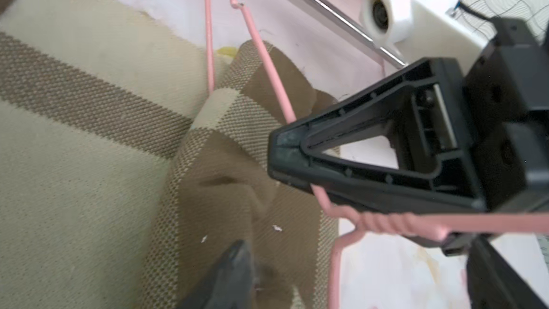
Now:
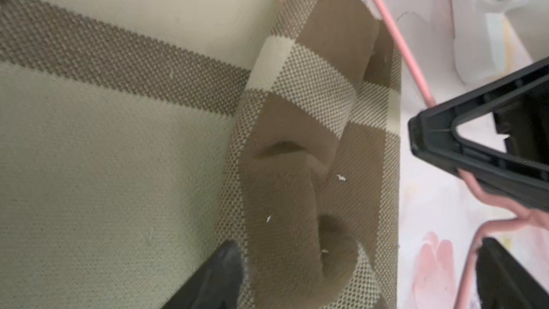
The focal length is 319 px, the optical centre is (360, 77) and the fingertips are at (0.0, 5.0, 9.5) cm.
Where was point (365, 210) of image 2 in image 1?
[302, 262]
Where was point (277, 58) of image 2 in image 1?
[222, 103]
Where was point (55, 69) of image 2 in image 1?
[9, 97]
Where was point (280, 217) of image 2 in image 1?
[216, 237]
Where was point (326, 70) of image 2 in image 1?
[271, 121]
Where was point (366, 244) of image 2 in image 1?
[302, 292]
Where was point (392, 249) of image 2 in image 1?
[331, 308]
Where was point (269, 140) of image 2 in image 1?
[210, 172]
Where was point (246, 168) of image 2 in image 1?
[186, 192]
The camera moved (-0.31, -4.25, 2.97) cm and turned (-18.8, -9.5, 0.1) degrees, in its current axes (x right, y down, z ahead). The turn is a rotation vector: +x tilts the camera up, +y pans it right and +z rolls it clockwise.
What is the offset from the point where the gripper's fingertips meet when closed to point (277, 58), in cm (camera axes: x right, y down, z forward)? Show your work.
In image 1: (222, 103)
Lens distortion: small
Corrected for the turn = (222, 103) rotated by (18.8, 9.5, -0.1) degrees = (279, -2)
Disparity in y = -2 − 58 = -60 px
Pixels from centre = -2 − 77 = -79 px
Depth = (focal length × move down − pixels from centre × move ahead) / disparity = (319 × (-4.25) − (-79) × 2.97) / (-60) = (-1355.75 − (-234.63)) / (-60) = -1121.12 / (-60) = 18.7 cm
Right of the camera = (x − centre x) × depth / focal length = (277 − 360) × 18.7 / 319 = -4.9 cm
Down from the camera = (y − centre y) × depth / focal length = (58 − 77) × 18.7 / 319 = -1.1 cm
Offset = (right, down, depth) − fingertips = (-4.9, -1.1, 18.7) − (0.0, 5.0, 9.5) = (-4.9, -6.1, 9.2) cm
Would the fingertips close on that exact spot? no
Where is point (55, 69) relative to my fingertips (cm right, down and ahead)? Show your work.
In image 1: (9, 97)
Lens distortion: small
Corrected for the turn = (9, 97) rotated by (18.8, 9.5, -0.1) degrees = (100, -5)
Disparity in y = -5 − 69 = -74 px
Pixels from centre = -5 − 77 = -82 px
Depth = (focal length × move down − pixels from centre × move ahead) / disparity = (319 × (-4.25) − (-82) × 2.97) / (-74) = (-1355.75 − (-243.54)) / (-74) = -1112.21 / (-74) = 15.0 cm
Right of the camera = (x − centre x) × depth / focal length = (55 − 360) × 15.0 / 319 = -14.3 cm
Down from the camera = (y − centre y) × depth / focal length = (69 − 77) × 15.0 / 319 = -0.4 cm
Offset = (right, down, depth) − fingertips = (-14.3, -0.4, 15.0) − (0.0, 5.0, 9.5) = (-14.3, -5.4, 5.5) cm
Would the fingertips close on that exact spot? no
